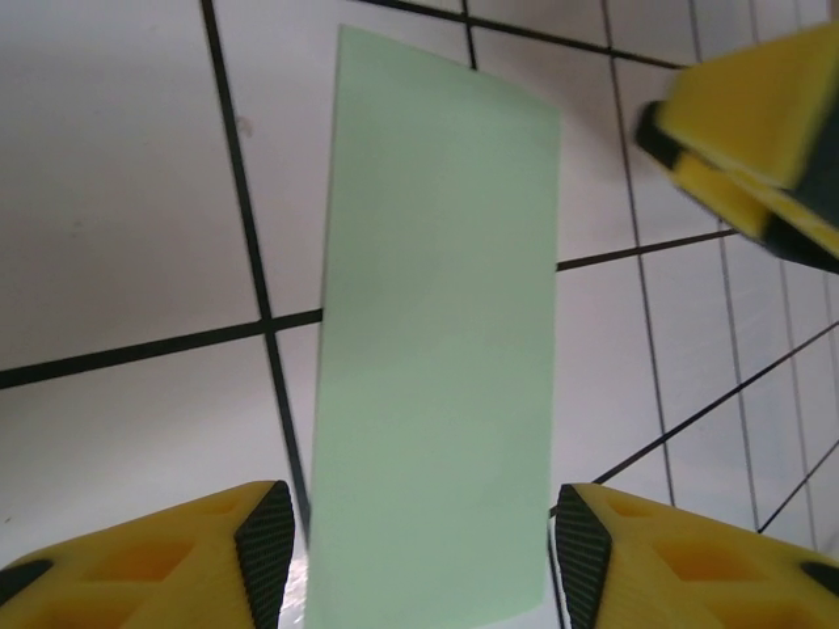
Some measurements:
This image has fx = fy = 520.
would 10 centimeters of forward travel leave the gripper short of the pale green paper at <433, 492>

no

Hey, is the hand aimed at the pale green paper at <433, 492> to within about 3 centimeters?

no

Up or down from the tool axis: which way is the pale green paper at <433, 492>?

down

